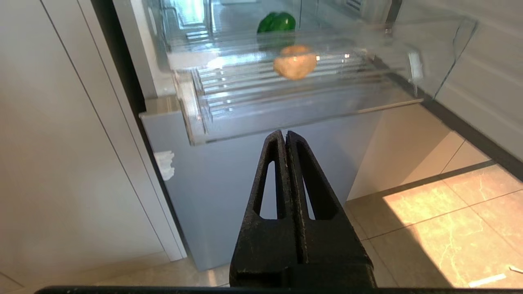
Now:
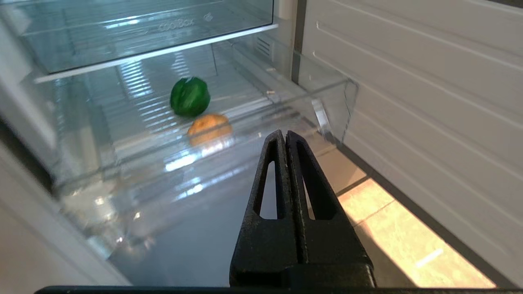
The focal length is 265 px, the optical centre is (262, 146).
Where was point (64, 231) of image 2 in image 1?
[132, 149]
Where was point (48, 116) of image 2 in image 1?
[148, 19]
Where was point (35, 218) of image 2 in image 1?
[112, 127]
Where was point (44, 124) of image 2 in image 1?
[144, 26]
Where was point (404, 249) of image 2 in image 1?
[457, 264]
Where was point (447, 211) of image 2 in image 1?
out of view
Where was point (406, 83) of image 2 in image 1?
out of view
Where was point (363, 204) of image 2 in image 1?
[415, 208]
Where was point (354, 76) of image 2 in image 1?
[474, 12]
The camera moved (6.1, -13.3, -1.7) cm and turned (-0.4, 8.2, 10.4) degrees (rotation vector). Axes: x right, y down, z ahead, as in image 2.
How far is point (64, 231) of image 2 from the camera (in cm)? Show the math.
In image 1: (132, 149)
Lens distortion: small
With the camera's turn undone = (132, 149) rotated by (0.4, -8.2, -10.4) degrees = (84, 176)
Disparity in y = 176 - 231 = -55 px
Pixels from centre = 176 - 146 = 30 px
Depth = (focal length * move down - pixels from centre * move ahead) / disparity = (265 * (-13.3) - 30 * (-1.7)) / (-55) = (-3524.5 - (-51)) / (-55) = -3473.5 / (-55) = 63.2 cm
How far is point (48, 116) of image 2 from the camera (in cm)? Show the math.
In image 1: (148, 19)
Lens distortion: small
With the camera's turn undone = (148, 19) rotated by (0.4, -8.2, -10.4) degrees = (75, 34)
Disparity in y = 34 - 116 = -82 px
Pixels from centre = 34 - 146 = -112 px
Depth = (focal length * move down - pixels from centre * move ahead) / disparity = (265 * (-13.3) - (-112) * (-1.7)) / (-82) = (-3524.5 - 190.4) / (-82) = -3714.9 / (-82) = 45.3 cm
